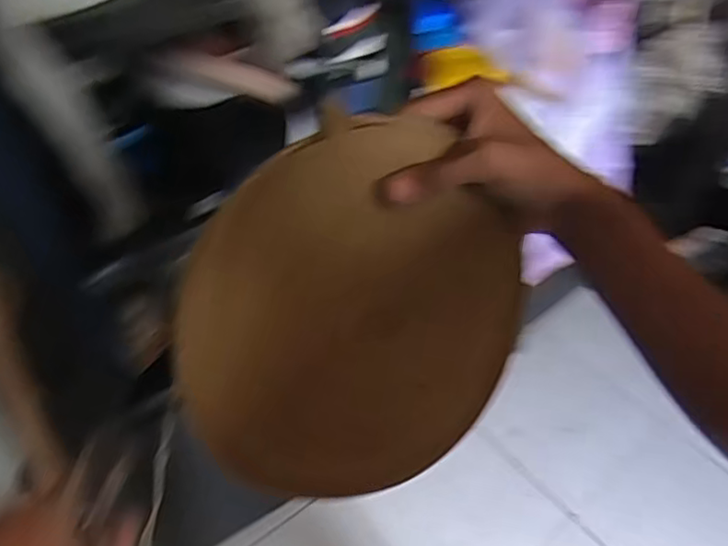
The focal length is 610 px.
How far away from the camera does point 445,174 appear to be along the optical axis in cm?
33.7

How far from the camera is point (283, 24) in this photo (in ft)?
2.07

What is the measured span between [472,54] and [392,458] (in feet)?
2.47

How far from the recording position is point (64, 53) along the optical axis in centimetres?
51.4

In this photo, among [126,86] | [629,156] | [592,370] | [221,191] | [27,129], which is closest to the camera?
[27,129]

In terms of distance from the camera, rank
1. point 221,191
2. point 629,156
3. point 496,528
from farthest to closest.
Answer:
point 496,528 → point 629,156 → point 221,191

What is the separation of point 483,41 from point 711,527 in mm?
1225

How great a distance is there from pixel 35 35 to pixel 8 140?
0.297ft

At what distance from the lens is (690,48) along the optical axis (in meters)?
1.48

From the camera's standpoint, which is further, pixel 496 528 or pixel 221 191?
pixel 496 528

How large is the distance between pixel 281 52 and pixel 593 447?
4.376 ft

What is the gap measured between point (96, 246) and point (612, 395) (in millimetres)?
1401

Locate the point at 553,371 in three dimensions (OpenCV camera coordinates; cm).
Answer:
(49.3, 25.7, 163.5)

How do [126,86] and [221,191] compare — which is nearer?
[126,86]

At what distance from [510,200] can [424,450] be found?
16.9 cm

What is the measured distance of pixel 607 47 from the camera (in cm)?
110.8

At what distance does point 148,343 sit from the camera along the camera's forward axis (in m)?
0.80

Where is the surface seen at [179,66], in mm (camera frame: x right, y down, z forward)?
(-195, -217, 633)

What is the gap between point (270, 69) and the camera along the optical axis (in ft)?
2.20

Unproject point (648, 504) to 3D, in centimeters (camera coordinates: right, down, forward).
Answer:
(67.6, 55.2, 150.9)

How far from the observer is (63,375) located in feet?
2.34

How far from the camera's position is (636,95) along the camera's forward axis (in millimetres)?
1319

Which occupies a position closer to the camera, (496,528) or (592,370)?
(496,528)
